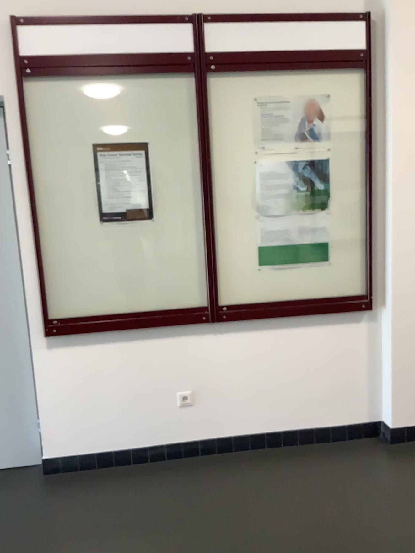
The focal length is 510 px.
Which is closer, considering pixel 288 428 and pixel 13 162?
pixel 13 162

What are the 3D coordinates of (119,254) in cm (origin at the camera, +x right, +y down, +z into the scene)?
(-47, -12, 272)

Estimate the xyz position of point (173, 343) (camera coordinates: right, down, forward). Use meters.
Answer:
(-0.19, 0.38, 2.85)

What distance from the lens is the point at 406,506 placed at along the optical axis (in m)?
2.36

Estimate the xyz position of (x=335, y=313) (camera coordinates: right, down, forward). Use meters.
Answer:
(0.74, 0.21, 2.92)

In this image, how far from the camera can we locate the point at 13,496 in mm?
2607

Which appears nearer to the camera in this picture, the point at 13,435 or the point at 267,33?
the point at 267,33

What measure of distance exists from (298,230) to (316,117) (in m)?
0.61

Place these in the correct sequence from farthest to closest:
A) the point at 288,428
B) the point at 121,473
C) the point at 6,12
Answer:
the point at 288,428 → the point at 121,473 → the point at 6,12

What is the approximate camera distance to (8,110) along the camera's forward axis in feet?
8.35

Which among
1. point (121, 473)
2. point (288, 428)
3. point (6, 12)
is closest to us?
point (6, 12)

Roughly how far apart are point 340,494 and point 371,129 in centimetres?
192

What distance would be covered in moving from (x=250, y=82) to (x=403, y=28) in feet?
2.79

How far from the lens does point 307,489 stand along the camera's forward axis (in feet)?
8.31

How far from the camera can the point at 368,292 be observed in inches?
115

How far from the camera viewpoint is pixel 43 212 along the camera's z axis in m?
2.64

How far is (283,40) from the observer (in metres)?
2.65

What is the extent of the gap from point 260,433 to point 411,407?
2.94 feet

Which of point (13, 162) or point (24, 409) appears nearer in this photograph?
point (13, 162)

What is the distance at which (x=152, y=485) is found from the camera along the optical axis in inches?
104

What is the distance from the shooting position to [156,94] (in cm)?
263

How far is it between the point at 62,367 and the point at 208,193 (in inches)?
48.8

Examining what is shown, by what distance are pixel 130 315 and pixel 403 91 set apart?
189cm
